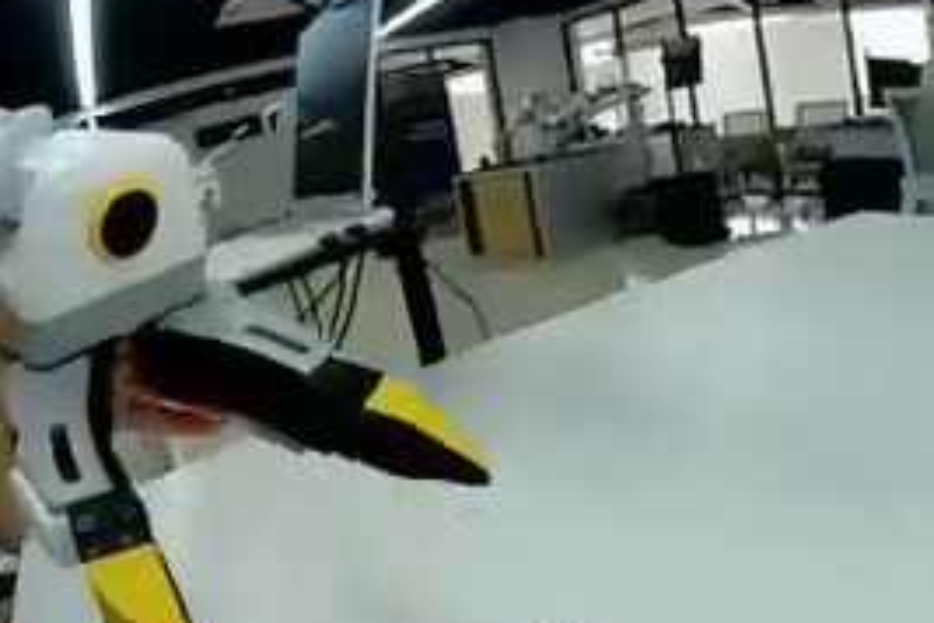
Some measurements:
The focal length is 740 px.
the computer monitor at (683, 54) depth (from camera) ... 460.2 cm
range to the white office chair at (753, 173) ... 524.9 cm
